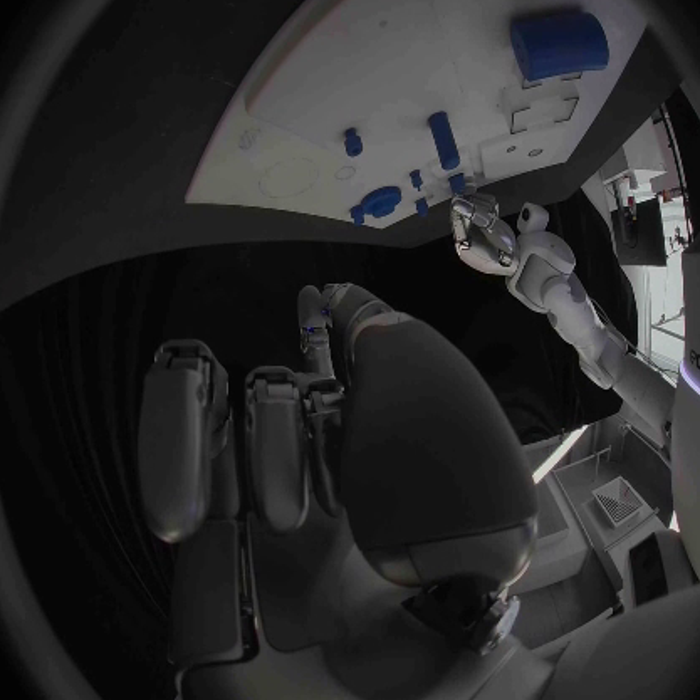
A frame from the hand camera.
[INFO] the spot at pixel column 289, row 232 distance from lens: 13.8 inches
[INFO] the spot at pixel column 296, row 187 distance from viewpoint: 8.7 inches
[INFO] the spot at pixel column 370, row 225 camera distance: 16.5 inches
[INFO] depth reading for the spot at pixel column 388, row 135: 6.1 inches
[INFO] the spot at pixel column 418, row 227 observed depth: 21.7 inches
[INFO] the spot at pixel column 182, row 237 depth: 8.8 inches
